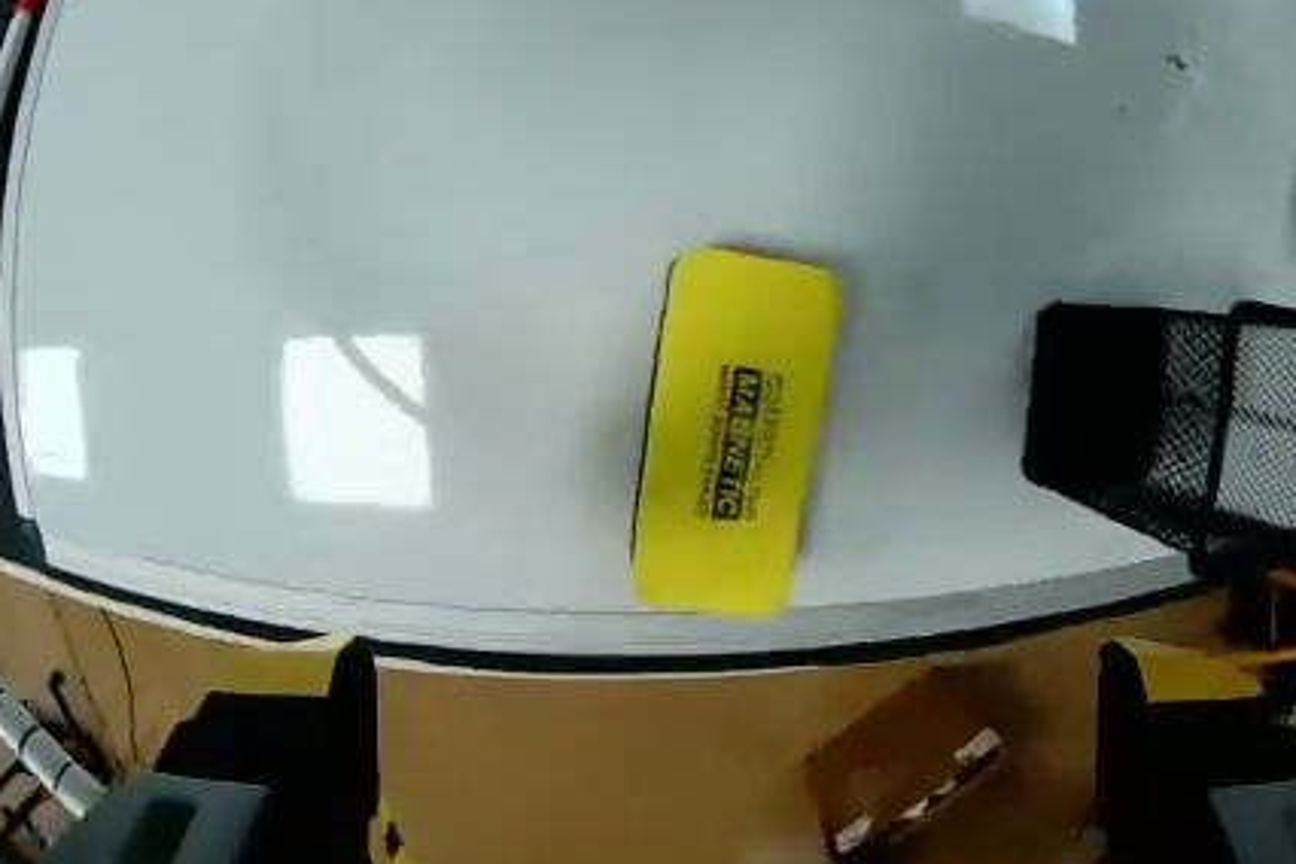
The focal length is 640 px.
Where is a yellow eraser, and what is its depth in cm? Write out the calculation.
Position in the image: (743, 357)
Edges: (708, 610), (759, 255)
Apparent size = √((759 - 708)² + (610 - 255)²) = 359 px
Real size ≈ 10.8 cm
Distance = focal length × real size / apparent size = 640 × 10.8 / 359 = 19.3 cm
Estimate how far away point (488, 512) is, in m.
0.200
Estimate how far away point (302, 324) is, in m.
0.182
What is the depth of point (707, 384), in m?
0.182
